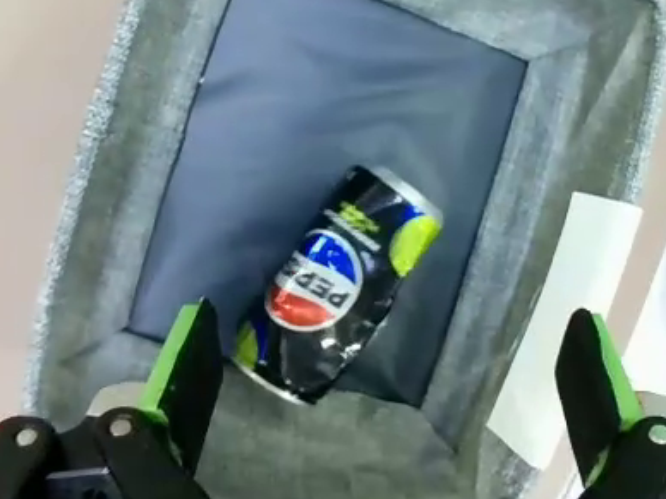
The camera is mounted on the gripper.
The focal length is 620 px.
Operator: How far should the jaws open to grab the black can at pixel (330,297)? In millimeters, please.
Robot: 51mm
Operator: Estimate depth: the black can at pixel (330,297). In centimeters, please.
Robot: 27.6cm
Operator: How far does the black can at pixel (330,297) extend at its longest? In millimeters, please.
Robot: 112mm
